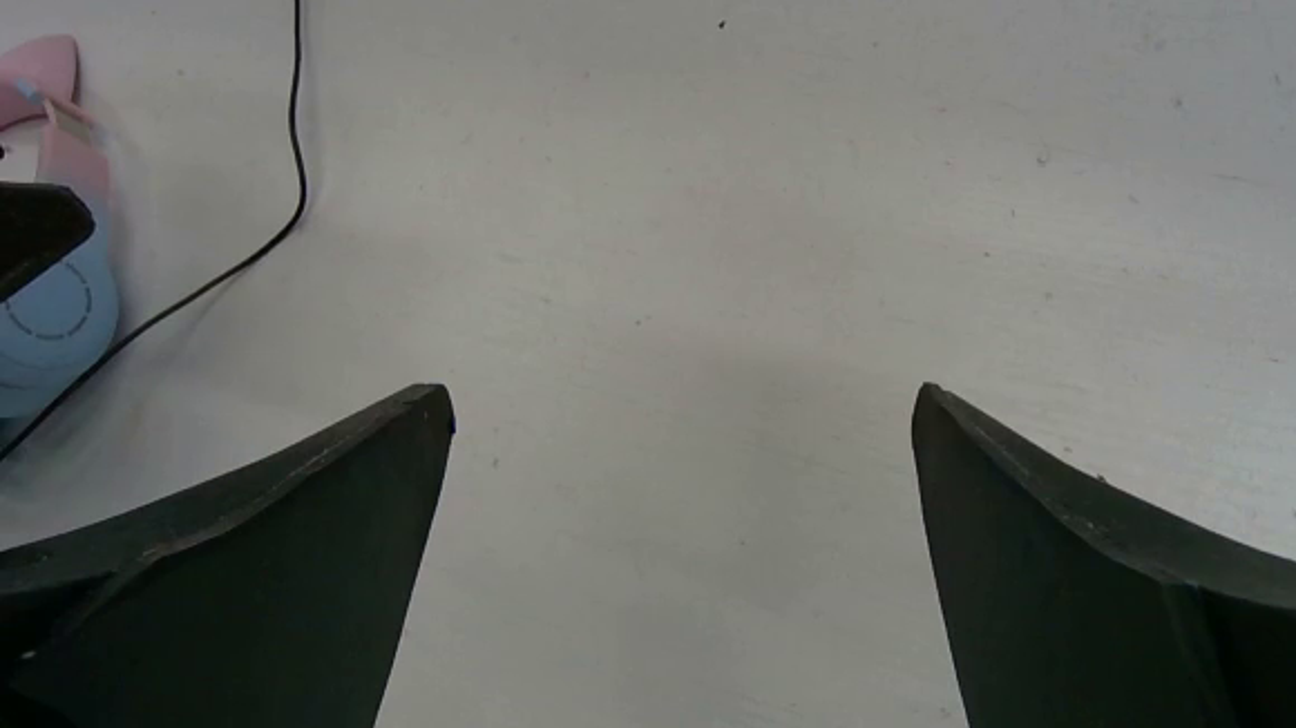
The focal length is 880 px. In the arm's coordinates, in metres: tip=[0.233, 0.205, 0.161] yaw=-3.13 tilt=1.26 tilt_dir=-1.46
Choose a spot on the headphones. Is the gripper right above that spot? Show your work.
Headphones: pixel (61, 318)
Where the gripper would land: (824, 519)
Error right in the image ≈ -0.304 m
Error up in the image ≈ 0.083 m
Image right, in the arm's axes = (cos(yaw), sin(yaw)) = (cos(-3.13), sin(-3.13)) = (-1.000, -0.012)
Image up, in the arm's axes = (-sin(yaw), cos(yaw)) = (0.012, -1.000)
Move = error right × image right + error up × image up = -0.304 × (-1.000, -0.012) + 0.083 × (0.012, -1.000) = (0.305, -0.079) m
Goal = tip + move = (0.233, 0.205) + (0.305, -0.079) = (0.538, 0.126) m
Distance to move = √(0.305² + (-0.079)²) = 0.315 m
Lined up (within 0.02 m)? 0.315 ≥ 0.02, so no
